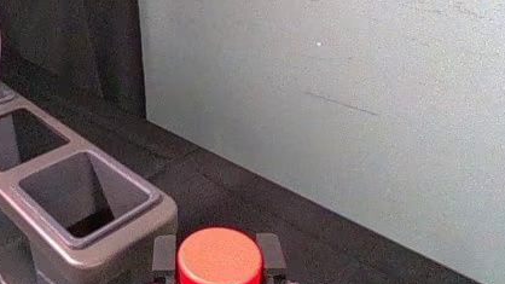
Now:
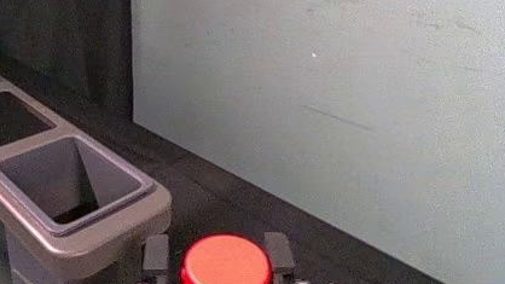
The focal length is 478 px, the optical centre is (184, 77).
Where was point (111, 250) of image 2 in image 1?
[124, 259]
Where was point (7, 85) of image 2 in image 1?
[23, 101]
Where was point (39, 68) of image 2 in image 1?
[52, 66]
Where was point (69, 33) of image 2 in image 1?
[79, 31]
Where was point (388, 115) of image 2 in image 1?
[394, 100]
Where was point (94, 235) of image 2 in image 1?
[108, 246]
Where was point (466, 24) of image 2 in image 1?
[468, 9]
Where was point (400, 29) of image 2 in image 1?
[402, 16]
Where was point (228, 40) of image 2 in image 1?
[235, 32]
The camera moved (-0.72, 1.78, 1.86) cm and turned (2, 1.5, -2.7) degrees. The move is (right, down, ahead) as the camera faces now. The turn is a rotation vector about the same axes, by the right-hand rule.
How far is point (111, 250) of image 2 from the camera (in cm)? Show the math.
In image 1: (124, 259)
Lens distortion: small
With the camera's turn undone = (124, 259) rotated by (-2, -1.5, 2.7) degrees = (101, 276)
Shift in y = 276 - 250 = 26 px
Pixels from centre = 276 - 77 = 199 px
Depth = (focal length · move down - pixels from centre · move ahead) / shift = (478 · 1.78 - 199 · 1.86) / 26 = (850.84 - 370.14) / 26 = 480.7 / 26 = 18.5 cm
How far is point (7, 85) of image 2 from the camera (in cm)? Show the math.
In image 1: (23, 101)
Lens distortion: small
With the camera's turn undone = (23, 101) rotated by (-2, -1.5, 2.7) degrees = (7, 110)
Shift in y = 110 - 85 = 25 px
Pixels from centre = 110 - 77 = 33 px
Depth = (focal length · move down - pixels from centre · move ahead) / shift = (478 · 1.78 - 33 · 1.86) / 25 = (850.84 - 61.38) / 25 = 789.46 / 25 = 31.6 cm
